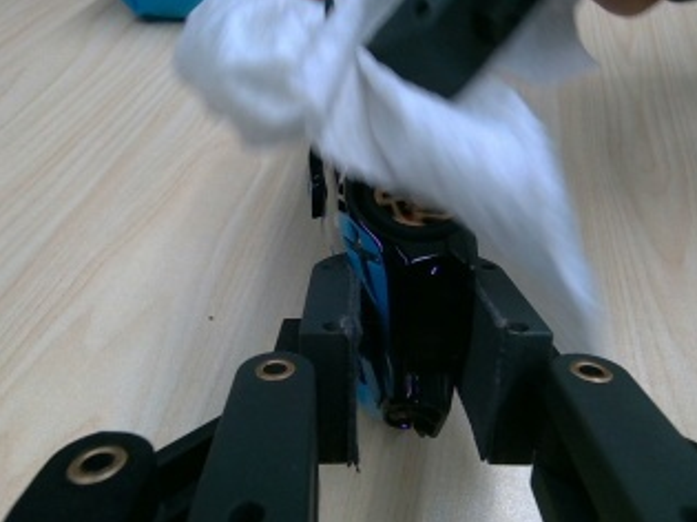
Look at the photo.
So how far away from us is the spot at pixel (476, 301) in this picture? The z-distance from the camera to the spot at pixel (476, 301) is 0.083 meters.
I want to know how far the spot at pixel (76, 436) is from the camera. The spot at pixel (76, 436) appears at a camera distance of 0.130 meters.
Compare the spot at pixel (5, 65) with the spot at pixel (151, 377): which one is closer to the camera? Of the spot at pixel (5, 65) and the spot at pixel (151, 377), the lower depth value goes to the spot at pixel (151, 377).
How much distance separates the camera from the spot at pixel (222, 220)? The depth of the spot at pixel (222, 220) is 0.181 meters.
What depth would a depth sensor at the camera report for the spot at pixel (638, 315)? The spot at pixel (638, 315) lies at roughly 0.154 meters from the camera.
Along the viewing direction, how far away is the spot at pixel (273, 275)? The camera sees the spot at pixel (273, 275) at a depth of 0.165 meters.
